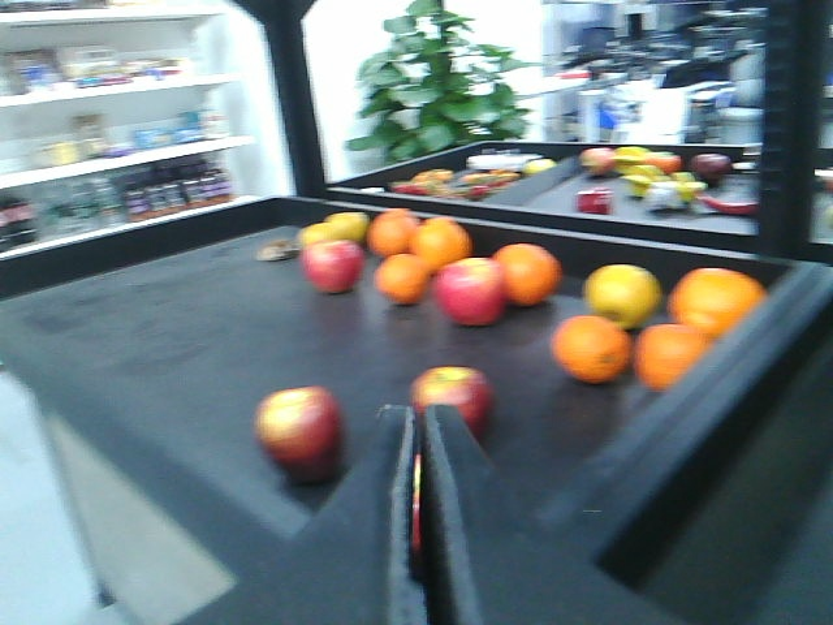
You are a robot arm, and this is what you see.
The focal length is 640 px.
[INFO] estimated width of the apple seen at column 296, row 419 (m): 0.070
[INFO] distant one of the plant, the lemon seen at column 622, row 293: plant
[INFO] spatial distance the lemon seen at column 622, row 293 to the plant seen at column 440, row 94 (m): 2.223
